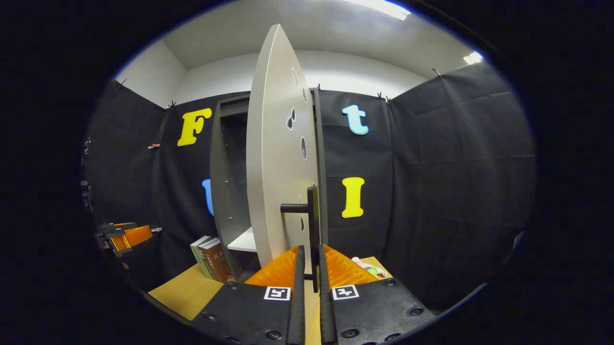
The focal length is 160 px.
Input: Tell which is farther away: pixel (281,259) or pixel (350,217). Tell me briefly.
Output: That's pixel (350,217).
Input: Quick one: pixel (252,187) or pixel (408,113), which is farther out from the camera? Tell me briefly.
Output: Pixel (408,113).
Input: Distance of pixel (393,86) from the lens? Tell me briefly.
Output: Somewhere near 44.0 in.
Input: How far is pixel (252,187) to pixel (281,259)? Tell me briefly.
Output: My estimate is 2.9 in.
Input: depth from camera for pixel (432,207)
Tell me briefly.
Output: Roughly 26.4 in from the viewpoint.
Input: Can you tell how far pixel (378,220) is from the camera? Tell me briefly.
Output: I'd say 39.5 in.
